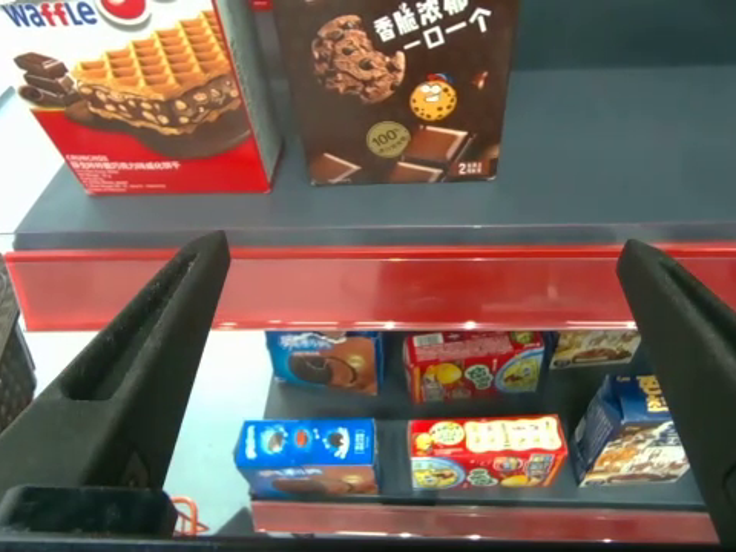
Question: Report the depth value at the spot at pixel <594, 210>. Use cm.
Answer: ~21.0 cm

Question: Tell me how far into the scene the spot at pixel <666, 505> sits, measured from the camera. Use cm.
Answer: ~46.1 cm

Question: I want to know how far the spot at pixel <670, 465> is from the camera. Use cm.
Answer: ~44.4 cm

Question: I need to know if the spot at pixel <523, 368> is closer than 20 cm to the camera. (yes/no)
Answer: no

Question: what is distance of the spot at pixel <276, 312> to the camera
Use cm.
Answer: ~21.8 cm

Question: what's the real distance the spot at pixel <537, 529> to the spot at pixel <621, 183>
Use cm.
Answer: ~39.9 cm

